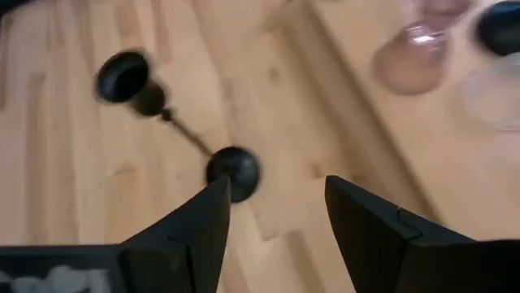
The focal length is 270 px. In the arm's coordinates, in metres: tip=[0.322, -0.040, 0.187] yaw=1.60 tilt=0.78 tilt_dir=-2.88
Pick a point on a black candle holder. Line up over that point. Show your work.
Black candle holder: at (127, 86)
Spot straight below the gripper: (308, 231)
Error right in the image ≈ -0.080 m
Error up in the image ≈ 0.058 m
Image right, in the arm's axes = (cos(yaw), sin(yaw)) = (cos(1.60), sin(1.60)) = (-0.029, 1.000)
Image up, in the arm's axes = (-sin(yaw), cos(yaw)) = (-1.000, -0.029)
Move = error right · image right + error up · image up = -0.080 · (-0.029, 1.000) + 0.058 · (-1.000, -0.029) = (-0.056, -0.082) m
Goal = tip + move = (0.322, -0.040) + (-0.056, -0.082) = (0.266, -0.122) m
Distance to move = √((-0.056)² + (-0.082)²) = 0.099 m
Already lined up (within 0.02 m)? 0.099 ≥ 0.02, so no
